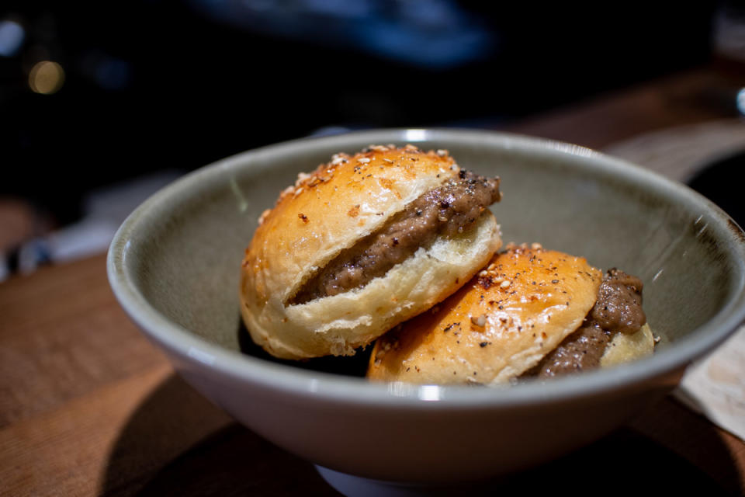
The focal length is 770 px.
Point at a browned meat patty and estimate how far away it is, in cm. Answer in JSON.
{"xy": [404, 234], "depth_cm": 17.8}
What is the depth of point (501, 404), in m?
0.13
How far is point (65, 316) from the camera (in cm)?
24.5
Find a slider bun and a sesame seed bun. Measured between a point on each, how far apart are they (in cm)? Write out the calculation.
Slider bun: pixel (337, 230), depth ≈ 17.9 cm
Sesame seed bun: pixel (500, 323), depth ≈ 17.1 cm
Offset in the image plane ≈ 4.2 cm
Depth offset = 17.9 - 17.1 = 0.8 cm
Distance = √(offset in the image plane² + depth offset²) = √(4.2² + 0.8²) = 4.3 cm
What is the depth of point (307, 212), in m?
0.18
